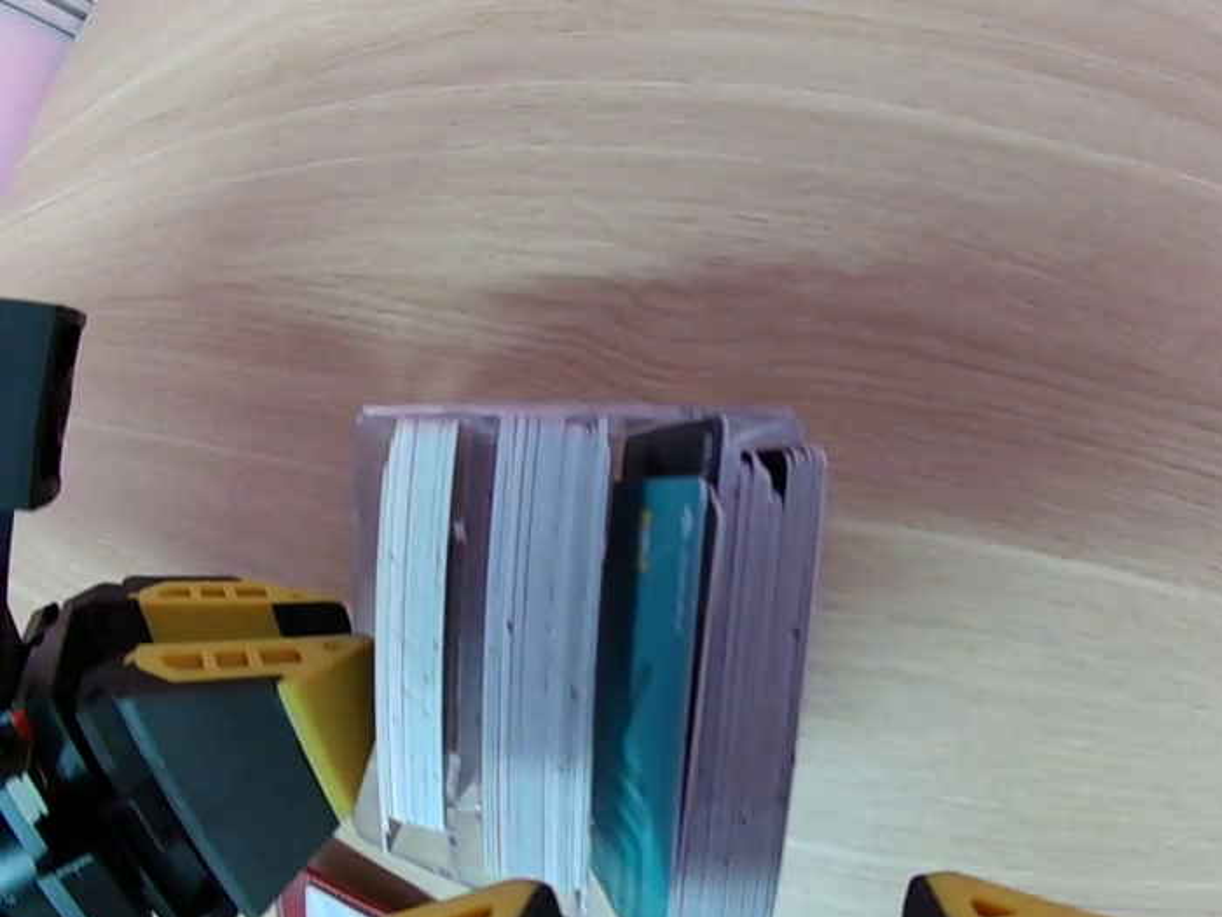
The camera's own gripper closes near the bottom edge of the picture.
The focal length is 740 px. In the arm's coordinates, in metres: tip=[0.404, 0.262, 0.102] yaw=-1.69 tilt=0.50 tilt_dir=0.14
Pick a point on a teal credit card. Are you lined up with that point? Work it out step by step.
Teal credit card: at (652, 584)
Going straight down, the gripper lands at: (749, 868)
Error right in the image ~ -0.016 m
Error up in the image ~ 0.043 m
Image right, in the arm's axes = (cos(yaw), sin(yaw)) = (cos(-1.69), sin(-1.69)) = (-0.119, -0.993)
Image up, in the arm's axes = (-sin(yaw), cos(yaw)) = (0.993, -0.119)
Move = error right * image right + error up * image up = -0.016 * (-0.119, -0.993) + 0.043 * (0.993, -0.119) = (0.045, 0.011) m
New position = tip + move = (0.404, 0.262) + (0.045, 0.011) = (0.449, 0.273) m
Length of the move = sqrt(0.045**2 + 0.011**2) = 0.046 m
Lined up (within 0.02 m)? 0.046 >= 0.02, so no
